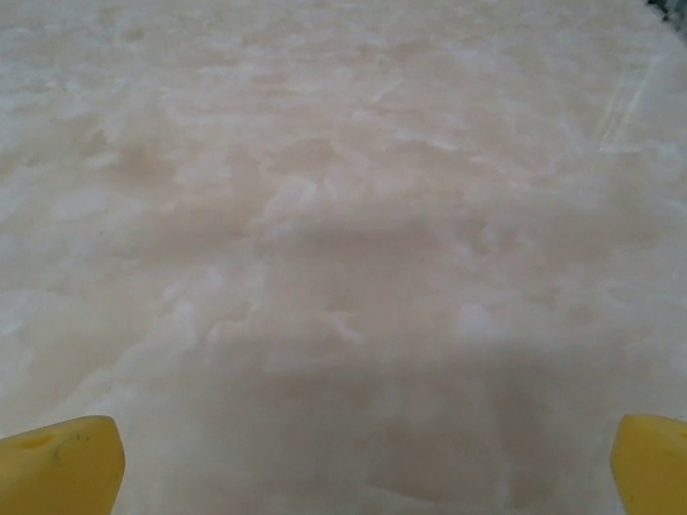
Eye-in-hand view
Is the spot at [10, 480] farther from the camera than the spot at [48, 38], or is it the other way around?
the spot at [48, 38]
Camera distance of the spot at [443, 421], in m?
around 0.168 meters
Find out if the spot at [488, 254] is farther than 0.3 meters from the camera
no
